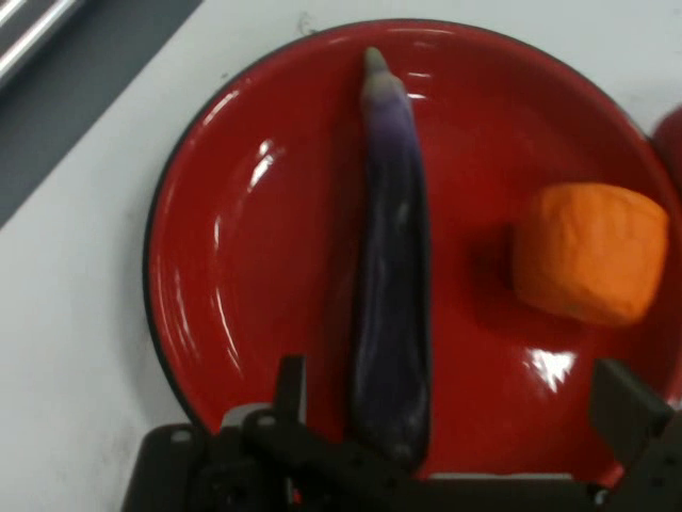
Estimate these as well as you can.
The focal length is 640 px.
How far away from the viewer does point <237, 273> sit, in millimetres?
Depth: 306 mm.
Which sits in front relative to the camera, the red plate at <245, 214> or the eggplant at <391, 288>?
The eggplant is in front.
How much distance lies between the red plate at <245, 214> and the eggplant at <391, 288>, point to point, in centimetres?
I'd say 9.0 cm.
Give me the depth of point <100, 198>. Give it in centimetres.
It's about 32.3 cm away.
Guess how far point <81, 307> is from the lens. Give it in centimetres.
Looks like 30.4 cm.
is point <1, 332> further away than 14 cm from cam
Yes
